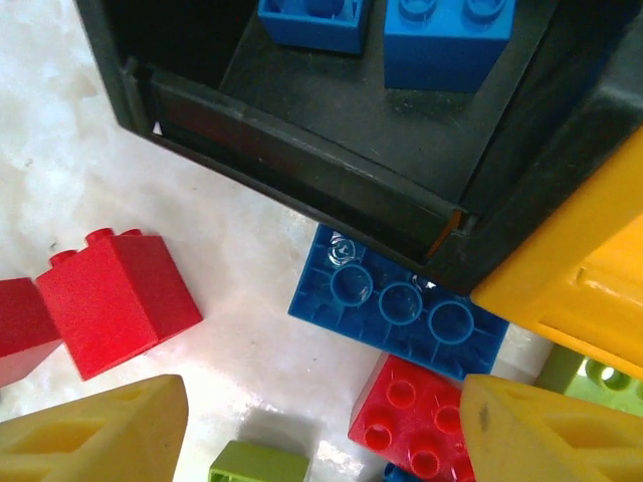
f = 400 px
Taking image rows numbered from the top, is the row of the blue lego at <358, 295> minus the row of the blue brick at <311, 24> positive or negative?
Positive.

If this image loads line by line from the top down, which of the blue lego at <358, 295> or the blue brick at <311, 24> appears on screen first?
The blue brick.

